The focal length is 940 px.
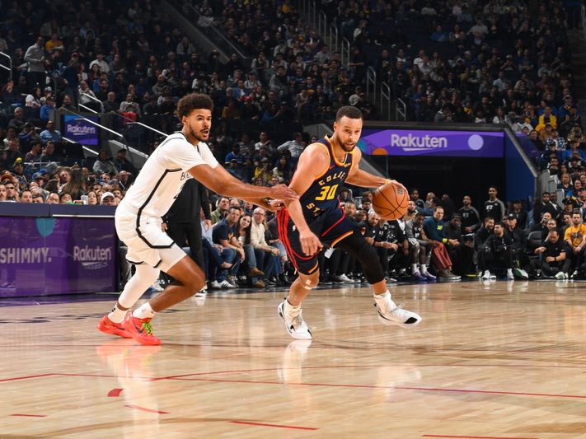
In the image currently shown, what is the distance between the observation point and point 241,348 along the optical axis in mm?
7517

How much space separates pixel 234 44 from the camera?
1152 inches

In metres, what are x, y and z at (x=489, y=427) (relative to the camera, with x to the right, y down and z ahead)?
(0.88, 0.93, 4.22)

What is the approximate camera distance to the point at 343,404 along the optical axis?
4.89 metres

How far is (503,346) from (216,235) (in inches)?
352

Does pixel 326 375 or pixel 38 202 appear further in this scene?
pixel 38 202

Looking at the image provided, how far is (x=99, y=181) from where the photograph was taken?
1850 centimetres

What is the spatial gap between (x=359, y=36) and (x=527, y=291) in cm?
1625

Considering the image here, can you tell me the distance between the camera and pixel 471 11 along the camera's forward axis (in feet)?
107

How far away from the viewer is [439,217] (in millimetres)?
20479

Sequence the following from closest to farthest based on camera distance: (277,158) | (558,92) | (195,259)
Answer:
(195,259), (277,158), (558,92)

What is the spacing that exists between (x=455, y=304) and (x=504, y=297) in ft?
5.22

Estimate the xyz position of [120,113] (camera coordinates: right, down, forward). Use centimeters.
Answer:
(-409, -252, 2247)

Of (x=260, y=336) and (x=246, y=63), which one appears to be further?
(x=246, y=63)

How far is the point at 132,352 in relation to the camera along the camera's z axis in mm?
7300

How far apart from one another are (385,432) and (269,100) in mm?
21203

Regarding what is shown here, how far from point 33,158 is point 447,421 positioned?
16.1 m

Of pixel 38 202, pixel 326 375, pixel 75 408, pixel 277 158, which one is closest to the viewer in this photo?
pixel 75 408

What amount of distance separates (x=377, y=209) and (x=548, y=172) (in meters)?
16.7

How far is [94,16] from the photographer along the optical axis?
2766cm

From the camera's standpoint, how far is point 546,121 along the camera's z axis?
86.5 ft

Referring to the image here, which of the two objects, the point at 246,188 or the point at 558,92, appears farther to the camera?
the point at 558,92

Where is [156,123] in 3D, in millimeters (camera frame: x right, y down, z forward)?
(-3181, -2223, 21992)
